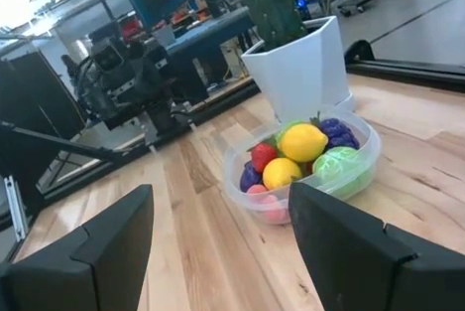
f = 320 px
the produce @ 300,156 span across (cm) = 5
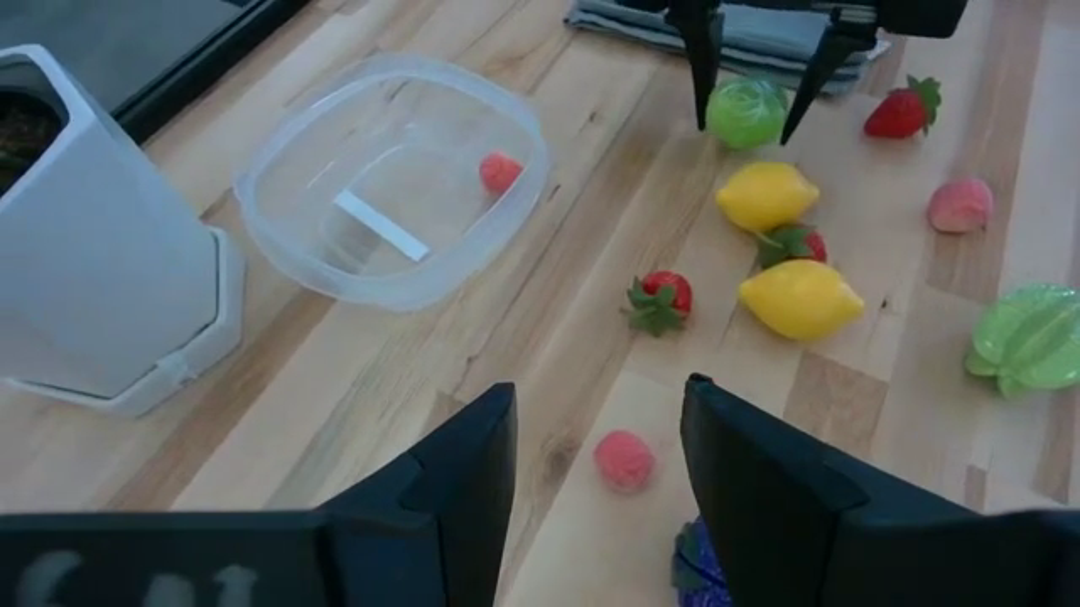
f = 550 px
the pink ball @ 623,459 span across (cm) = 3
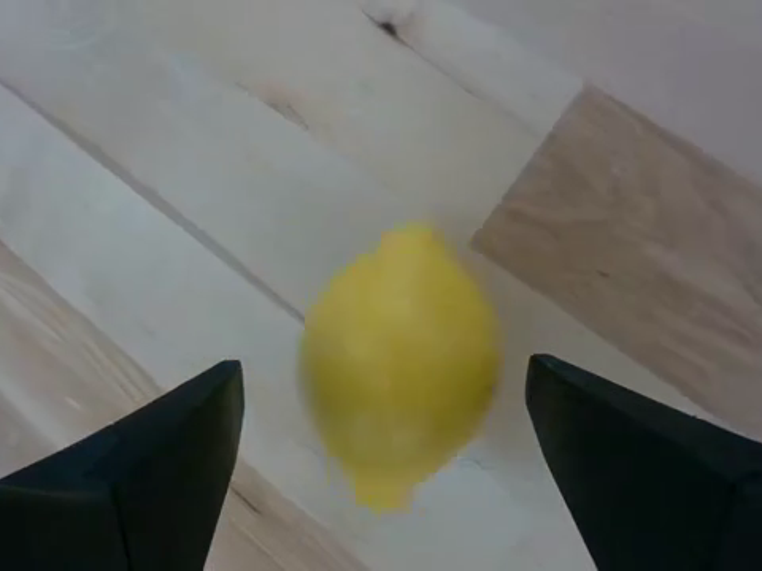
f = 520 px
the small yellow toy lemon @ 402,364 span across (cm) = 5
